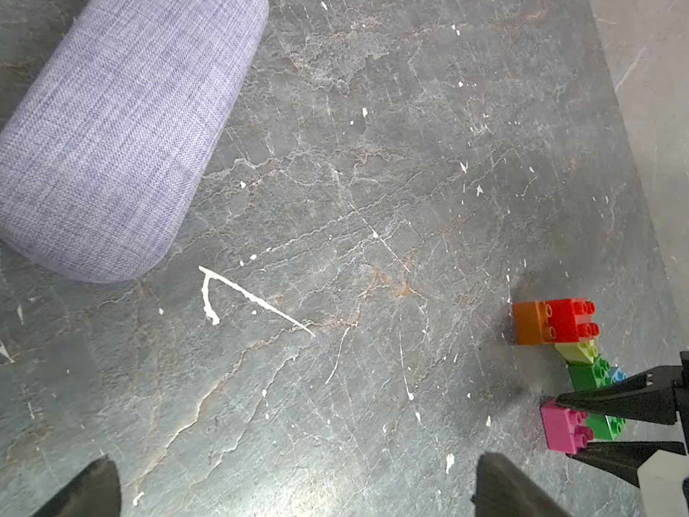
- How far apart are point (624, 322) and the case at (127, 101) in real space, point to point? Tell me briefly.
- Approximately 0.581 meters.
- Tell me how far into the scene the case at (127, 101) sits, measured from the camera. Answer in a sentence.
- That's 0.128 meters.
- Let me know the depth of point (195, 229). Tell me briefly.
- Around 0.177 meters.
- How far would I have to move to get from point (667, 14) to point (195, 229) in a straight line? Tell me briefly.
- Around 0.820 meters.
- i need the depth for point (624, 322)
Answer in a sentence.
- It's roughly 0.530 meters from the lens.
